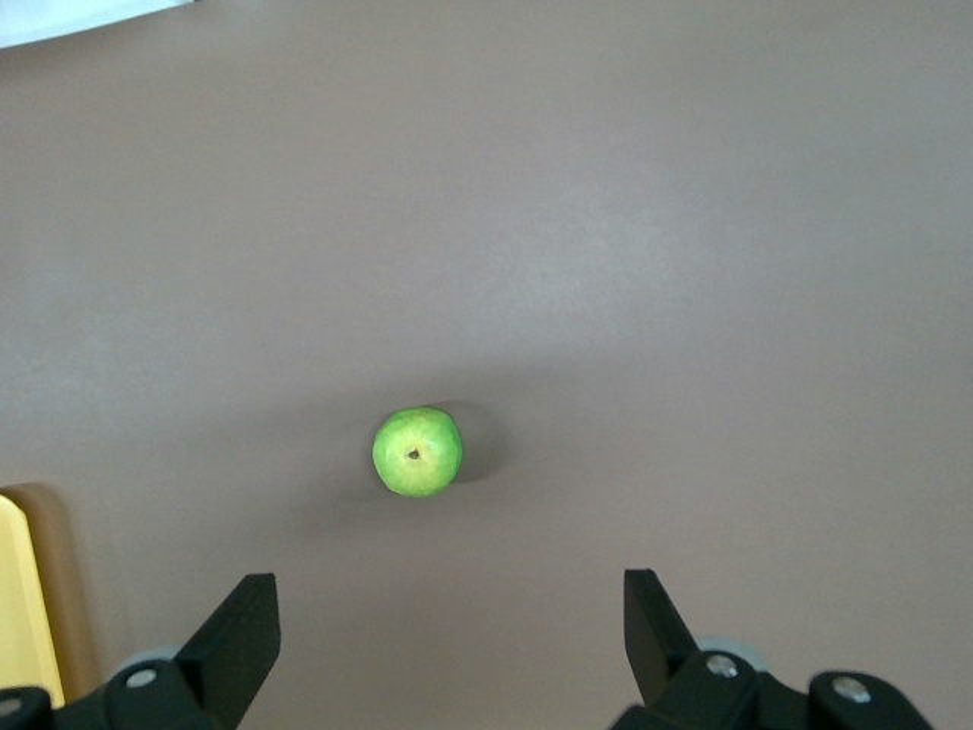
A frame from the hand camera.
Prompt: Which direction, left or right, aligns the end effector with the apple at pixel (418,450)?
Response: Left

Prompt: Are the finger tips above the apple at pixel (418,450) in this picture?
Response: No

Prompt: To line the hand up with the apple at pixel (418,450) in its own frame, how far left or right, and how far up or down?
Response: 4.6cm to the left; 4.8cm down

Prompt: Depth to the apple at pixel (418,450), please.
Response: 49.4cm

